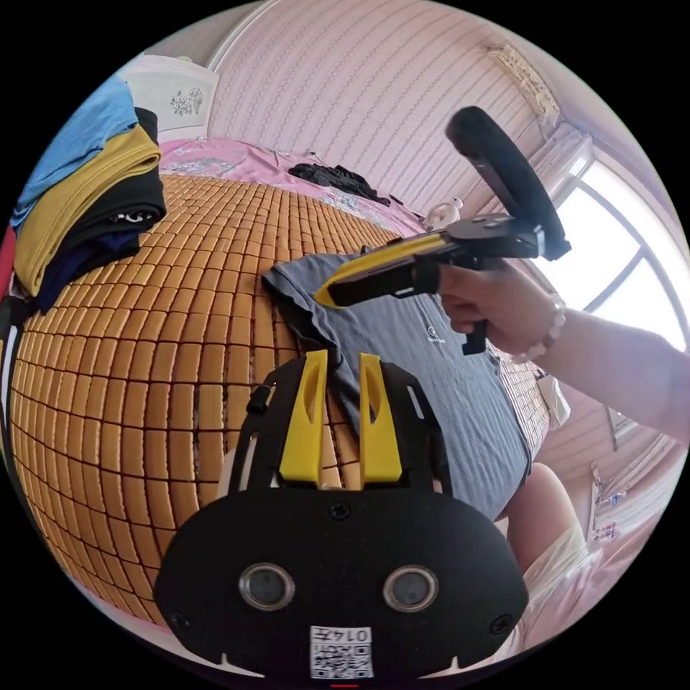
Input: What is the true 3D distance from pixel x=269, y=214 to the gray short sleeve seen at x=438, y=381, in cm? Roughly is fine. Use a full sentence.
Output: The straight-line distance between pixel x=269, y=214 and the gray short sleeve seen at x=438, y=381 is 52 cm.
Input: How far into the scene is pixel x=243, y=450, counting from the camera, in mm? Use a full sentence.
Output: From the lens, pixel x=243, y=450 is about 65 mm away.
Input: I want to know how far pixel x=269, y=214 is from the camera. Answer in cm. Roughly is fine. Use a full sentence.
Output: The z-distance from the camera to pixel x=269, y=214 is 40 cm.
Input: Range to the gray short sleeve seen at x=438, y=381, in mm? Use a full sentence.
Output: The distance from the camera to the gray short sleeve seen at x=438, y=381 is 339 mm.
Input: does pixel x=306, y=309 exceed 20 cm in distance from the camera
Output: yes
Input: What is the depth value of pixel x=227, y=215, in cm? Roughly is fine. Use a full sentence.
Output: Relative to the camera, pixel x=227, y=215 sits at a depth of 33 cm.
